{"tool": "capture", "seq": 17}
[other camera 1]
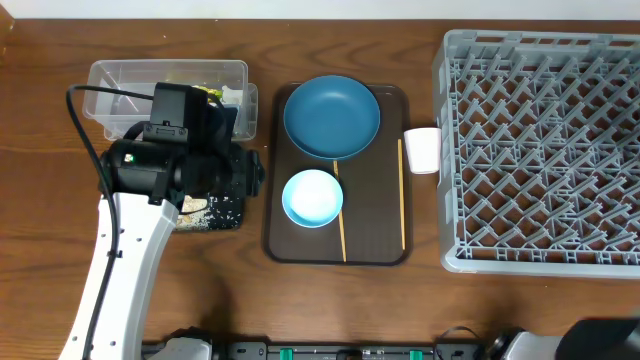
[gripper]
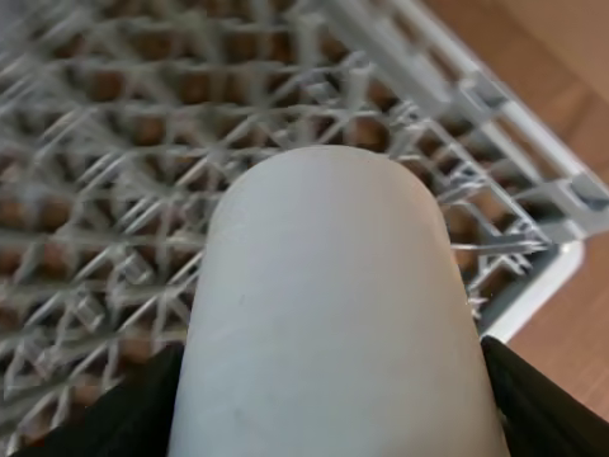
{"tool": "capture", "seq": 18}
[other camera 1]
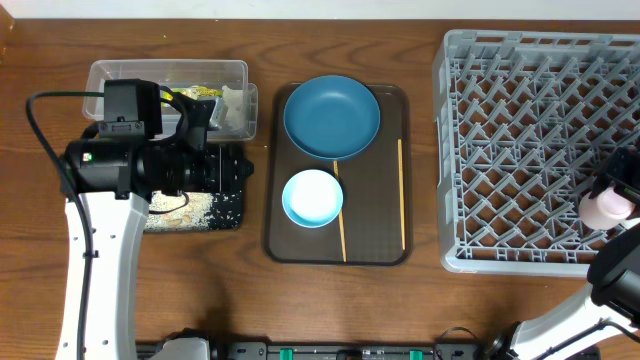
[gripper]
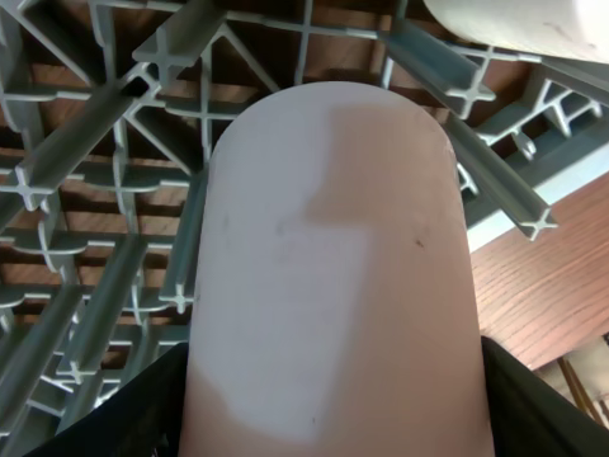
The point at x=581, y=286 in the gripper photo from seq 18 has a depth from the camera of 0.28 m.
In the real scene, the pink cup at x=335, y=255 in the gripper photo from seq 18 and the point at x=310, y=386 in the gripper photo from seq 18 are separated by 0.02 m, point to point.
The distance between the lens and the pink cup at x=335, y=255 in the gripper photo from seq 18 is 0.08 m.
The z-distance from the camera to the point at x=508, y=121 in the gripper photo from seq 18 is 0.19 m.
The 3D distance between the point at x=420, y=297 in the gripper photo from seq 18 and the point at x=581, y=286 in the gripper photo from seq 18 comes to 0.27 m.
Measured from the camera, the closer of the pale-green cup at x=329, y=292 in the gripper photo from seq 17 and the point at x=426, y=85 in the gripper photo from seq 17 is the pale-green cup at x=329, y=292 in the gripper photo from seq 17.
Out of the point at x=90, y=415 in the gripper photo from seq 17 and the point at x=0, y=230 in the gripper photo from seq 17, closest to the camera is the point at x=90, y=415 in the gripper photo from seq 17.
